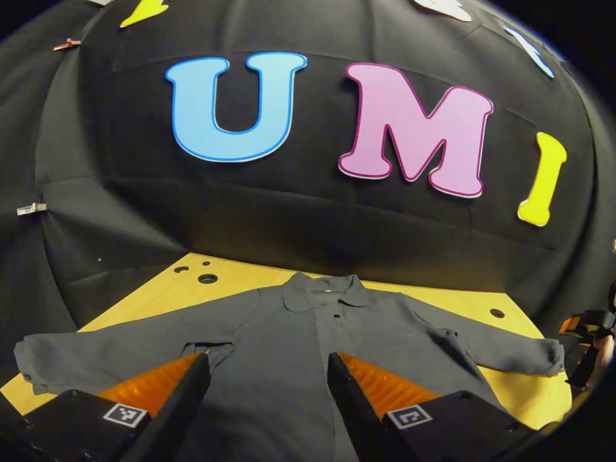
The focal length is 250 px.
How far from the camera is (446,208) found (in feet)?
1.690

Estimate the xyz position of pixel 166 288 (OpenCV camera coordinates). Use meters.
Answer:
(-0.356, 0.164, 0.544)

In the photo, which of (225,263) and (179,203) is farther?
(225,263)

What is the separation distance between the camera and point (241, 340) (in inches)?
15.46

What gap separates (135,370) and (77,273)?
0.554m

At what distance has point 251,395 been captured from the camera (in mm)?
267

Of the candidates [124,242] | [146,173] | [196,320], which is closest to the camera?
[196,320]

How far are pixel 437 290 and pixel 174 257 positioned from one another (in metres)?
0.835

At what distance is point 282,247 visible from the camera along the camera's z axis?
0.647 m

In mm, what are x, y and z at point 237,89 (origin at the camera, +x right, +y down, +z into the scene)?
(-140, -359, 453)

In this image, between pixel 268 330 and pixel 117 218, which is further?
pixel 117 218

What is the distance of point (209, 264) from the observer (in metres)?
0.706

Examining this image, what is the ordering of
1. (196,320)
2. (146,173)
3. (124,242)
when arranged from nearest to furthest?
(196,320) → (146,173) → (124,242)

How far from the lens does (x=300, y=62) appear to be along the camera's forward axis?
1.368 ft

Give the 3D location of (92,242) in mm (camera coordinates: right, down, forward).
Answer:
(-691, 29, 582)

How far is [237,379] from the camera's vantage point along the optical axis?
11.57 inches

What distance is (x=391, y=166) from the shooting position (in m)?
0.489

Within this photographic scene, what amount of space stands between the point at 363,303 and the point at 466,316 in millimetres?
283

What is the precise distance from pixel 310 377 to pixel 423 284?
0.457m

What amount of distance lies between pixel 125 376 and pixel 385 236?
622 mm

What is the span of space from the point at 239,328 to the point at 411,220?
0.456m

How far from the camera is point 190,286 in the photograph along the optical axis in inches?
22.31
